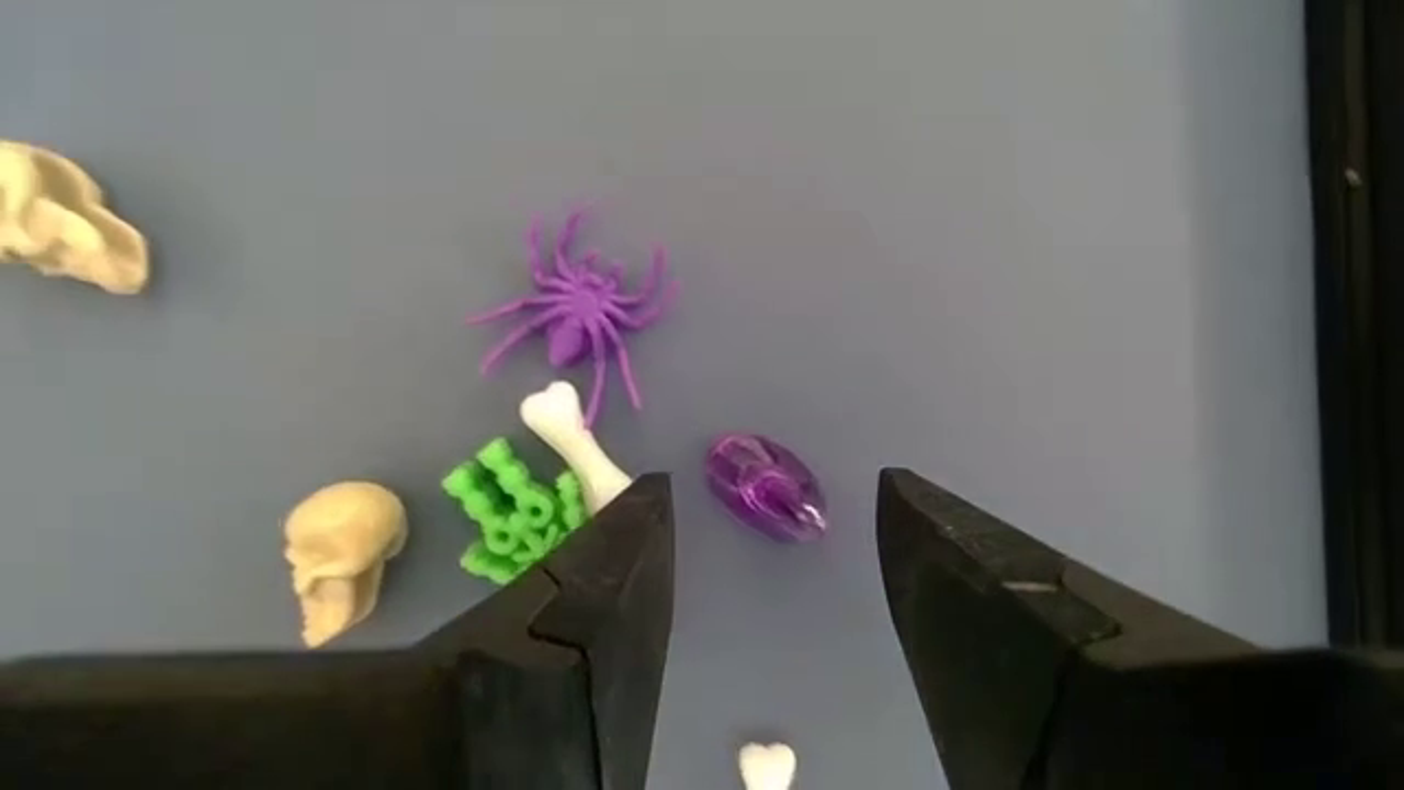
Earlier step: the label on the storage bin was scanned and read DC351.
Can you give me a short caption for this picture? A black gripper hovers over a scatter of small spooky-themed trinkets on a grey surface.
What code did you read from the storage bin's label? DC351
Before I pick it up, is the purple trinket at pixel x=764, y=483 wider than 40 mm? no
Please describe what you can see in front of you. Several small plastic-looking objects are spread over a plain grey surface, including a purple spider, cream skulls, white bones, a bright green piece and a shiny translucent purple item. My two black gripper fingers reach in from the bottom, and a dark edge runs down the right side.
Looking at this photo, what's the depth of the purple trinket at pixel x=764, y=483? approx. 126 mm
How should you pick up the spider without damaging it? Grip it gently by its central body, since the thin legs could bend or snap.
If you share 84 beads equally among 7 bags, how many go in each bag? Each bag gets 12 beads, because 84 divided by 7 is 12.
